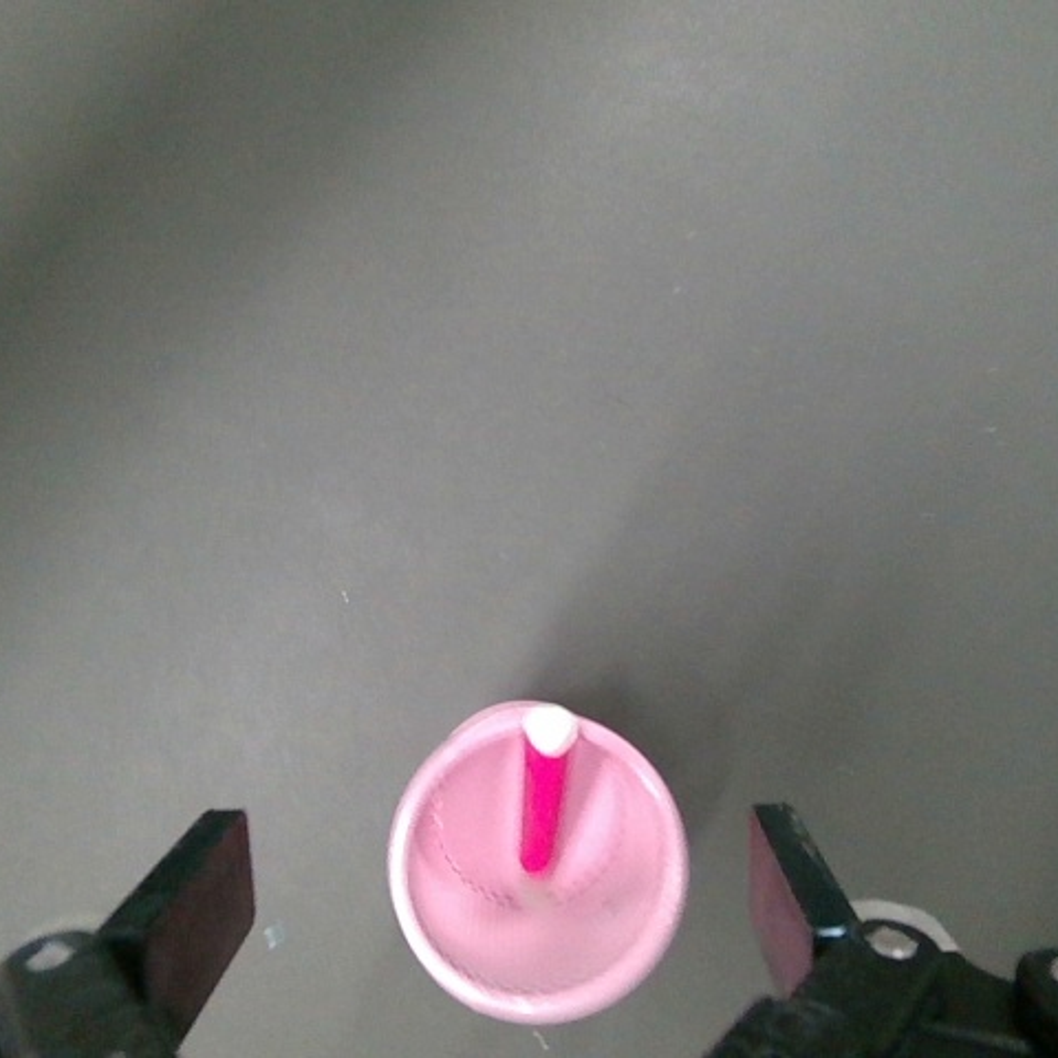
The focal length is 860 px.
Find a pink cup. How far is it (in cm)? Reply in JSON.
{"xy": [532, 948], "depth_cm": 28.8}
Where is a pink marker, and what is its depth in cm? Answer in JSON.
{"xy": [552, 728], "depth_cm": 24.8}
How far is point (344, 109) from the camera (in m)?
0.387
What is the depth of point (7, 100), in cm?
37.6
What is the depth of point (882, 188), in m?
0.401
